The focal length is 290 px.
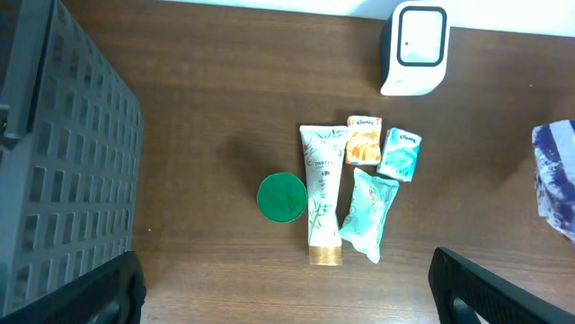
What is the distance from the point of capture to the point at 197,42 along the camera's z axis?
0.494 m

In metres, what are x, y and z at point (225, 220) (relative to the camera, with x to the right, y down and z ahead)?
(-0.098, 0.089, 0.454)

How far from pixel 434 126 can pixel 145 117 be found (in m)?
0.483

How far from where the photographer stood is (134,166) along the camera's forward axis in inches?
17.17

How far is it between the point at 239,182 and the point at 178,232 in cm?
12.0

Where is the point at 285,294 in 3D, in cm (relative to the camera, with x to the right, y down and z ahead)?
(-0.6, 20.1, 44.4)

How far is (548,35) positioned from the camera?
0.537 metres

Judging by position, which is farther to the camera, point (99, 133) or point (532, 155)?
point (532, 155)

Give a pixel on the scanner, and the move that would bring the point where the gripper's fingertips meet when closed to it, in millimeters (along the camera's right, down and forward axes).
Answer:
(413,47), offset (189, -207, 341)

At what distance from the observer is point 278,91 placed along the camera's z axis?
1.610ft

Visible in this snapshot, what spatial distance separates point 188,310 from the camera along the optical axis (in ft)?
1.417

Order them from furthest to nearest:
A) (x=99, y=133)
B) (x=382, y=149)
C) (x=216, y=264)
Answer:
(x=382, y=149) > (x=216, y=264) > (x=99, y=133)

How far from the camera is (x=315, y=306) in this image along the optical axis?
17.48 inches

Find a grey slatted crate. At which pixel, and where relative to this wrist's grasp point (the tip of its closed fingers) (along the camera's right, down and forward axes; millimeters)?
(62, 162), offset (-198, -34, 158)

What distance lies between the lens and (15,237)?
0.203m

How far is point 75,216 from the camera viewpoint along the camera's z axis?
0.281 metres

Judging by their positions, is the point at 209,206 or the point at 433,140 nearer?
the point at 209,206

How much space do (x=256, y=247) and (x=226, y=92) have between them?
25.5 centimetres

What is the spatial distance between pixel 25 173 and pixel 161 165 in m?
0.251
